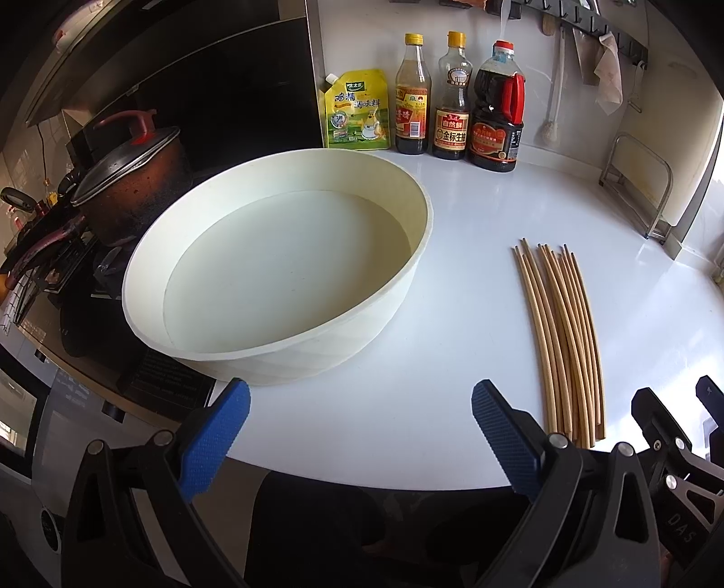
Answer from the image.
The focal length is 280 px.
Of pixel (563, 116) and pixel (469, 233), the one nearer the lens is pixel (469, 233).
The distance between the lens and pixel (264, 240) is 11.0 inches.
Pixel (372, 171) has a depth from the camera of 11.2 inches.
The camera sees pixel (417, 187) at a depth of 8.9 inches.
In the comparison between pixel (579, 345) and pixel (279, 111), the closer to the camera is pixel (579, 345).
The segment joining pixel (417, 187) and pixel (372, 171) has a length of 3.2 inches.
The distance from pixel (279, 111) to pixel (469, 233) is 15.9 inches.
